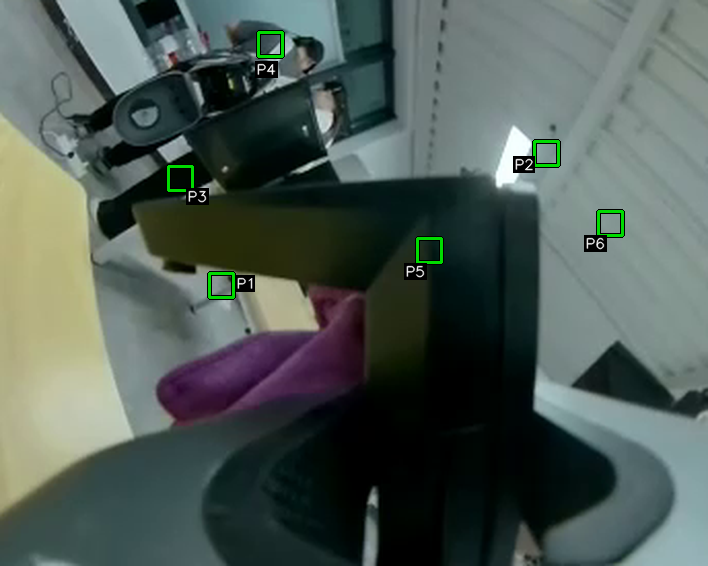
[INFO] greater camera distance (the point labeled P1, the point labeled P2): The point labeled P1
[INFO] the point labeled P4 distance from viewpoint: 1.34 meters
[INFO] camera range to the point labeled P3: 1.43 meters
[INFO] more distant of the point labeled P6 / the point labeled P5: The point labeled P6
